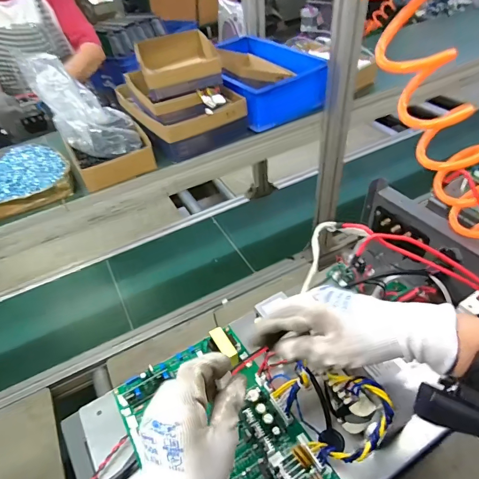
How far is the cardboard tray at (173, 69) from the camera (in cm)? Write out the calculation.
Edges: (141, 73), (218, 53)
Physical size: about 15.2 cm
Size in pixels = sqrt((218 - 141)^2 + (73 - 53)^2) = 80 px
Focal length: about 350 px
Distance from the camera = focal length * physical size / size in pixels = 350 * 15.2 / 80 = 66.5 cm
